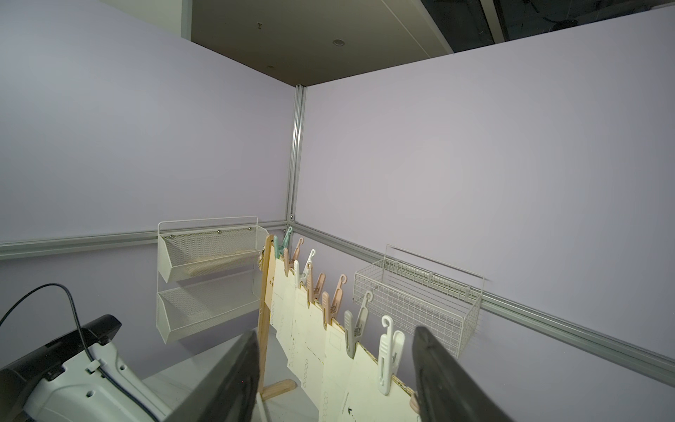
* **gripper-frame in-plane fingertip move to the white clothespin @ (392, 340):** 5.9 cm to the right / 13.5 cm down
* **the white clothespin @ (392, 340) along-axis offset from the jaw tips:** 9.7 cm
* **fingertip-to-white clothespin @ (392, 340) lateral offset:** 5.9 cm to the right
